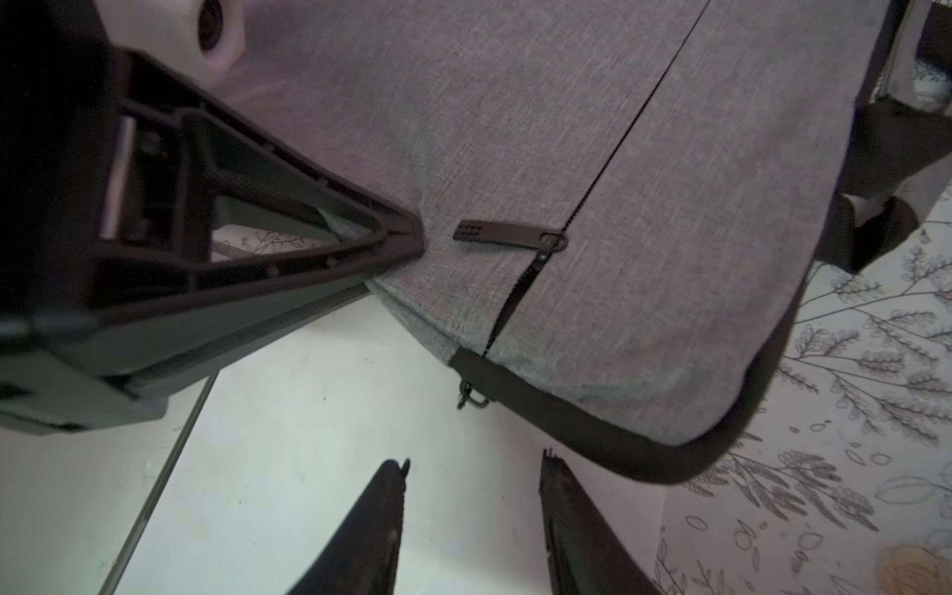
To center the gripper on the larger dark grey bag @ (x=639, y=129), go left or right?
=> right
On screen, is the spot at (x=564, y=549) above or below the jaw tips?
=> below
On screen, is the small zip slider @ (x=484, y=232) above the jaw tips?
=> yes
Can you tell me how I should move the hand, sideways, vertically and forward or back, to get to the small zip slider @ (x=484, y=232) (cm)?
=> 0.4 right, 5.6 up and 4.1 forward
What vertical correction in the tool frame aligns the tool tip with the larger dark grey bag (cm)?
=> 8.4 up
